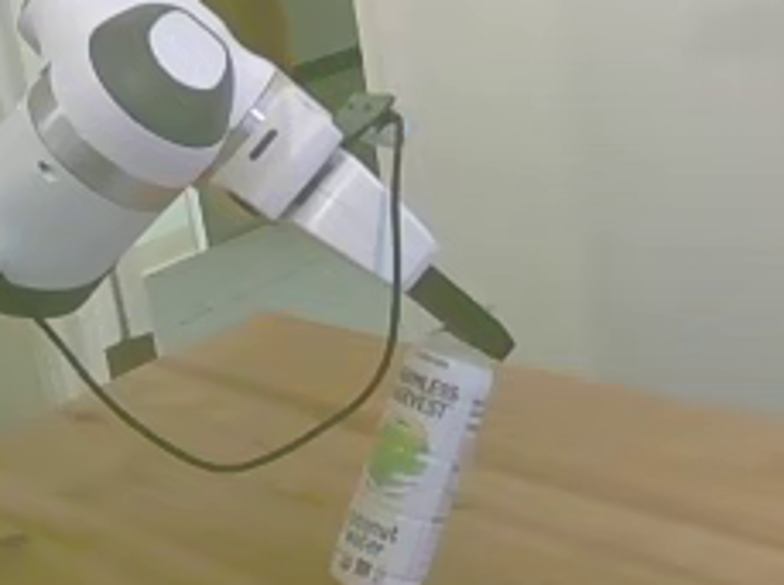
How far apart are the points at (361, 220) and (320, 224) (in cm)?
2.2
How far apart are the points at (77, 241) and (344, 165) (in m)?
0.146
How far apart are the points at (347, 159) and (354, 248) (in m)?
0.049
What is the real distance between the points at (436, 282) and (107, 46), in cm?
25.3
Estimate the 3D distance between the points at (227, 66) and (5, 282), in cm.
16.1
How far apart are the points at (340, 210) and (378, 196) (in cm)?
2.2
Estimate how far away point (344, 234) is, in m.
0.735
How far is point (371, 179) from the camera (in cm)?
73.9
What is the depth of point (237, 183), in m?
0.766
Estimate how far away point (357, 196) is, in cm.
73.7
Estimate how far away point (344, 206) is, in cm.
73.6
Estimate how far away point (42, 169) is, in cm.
68.5
